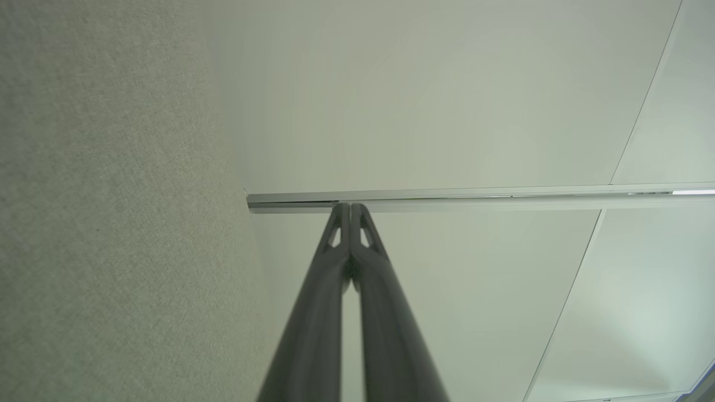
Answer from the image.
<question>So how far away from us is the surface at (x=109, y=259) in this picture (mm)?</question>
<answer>approximately 167 millimeters</answer>
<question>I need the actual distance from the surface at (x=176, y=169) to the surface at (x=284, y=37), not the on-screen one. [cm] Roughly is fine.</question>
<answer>approximately 47 centimeters</answer>
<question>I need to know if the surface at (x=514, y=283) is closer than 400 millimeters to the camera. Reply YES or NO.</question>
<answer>NO</answer>
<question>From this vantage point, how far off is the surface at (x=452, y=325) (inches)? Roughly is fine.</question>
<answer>approximately 37 inches</answer>
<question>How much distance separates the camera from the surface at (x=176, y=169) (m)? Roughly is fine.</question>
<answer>approximately 0.24 meters</answer>
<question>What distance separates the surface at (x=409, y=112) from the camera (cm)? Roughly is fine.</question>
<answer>approximately 66 centimeters</answer>
